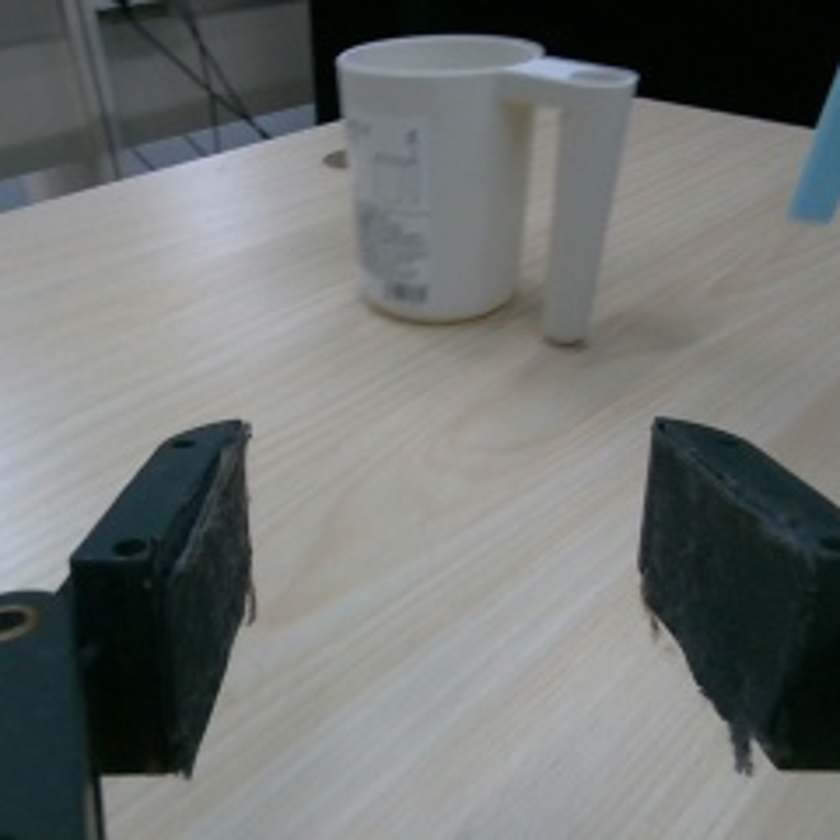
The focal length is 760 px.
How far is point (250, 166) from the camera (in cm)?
48.8
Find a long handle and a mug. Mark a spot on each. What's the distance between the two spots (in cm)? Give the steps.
Long handle: at (586, 89), depth ~ 23.5 cm
Mug: at (442, 92), depth ~ 25.2 cm
Offset in the image plane ~ 4.4 cm
Depth offset = 25.2 - 23.5 = 1.7 cm
Total distance = sqrt(offset in the image plane**2 + depth offset**2) = sqrt(4.4**2 + 1.7**2) = 4.7 cm
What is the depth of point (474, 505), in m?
0.22
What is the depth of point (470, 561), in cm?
20.7
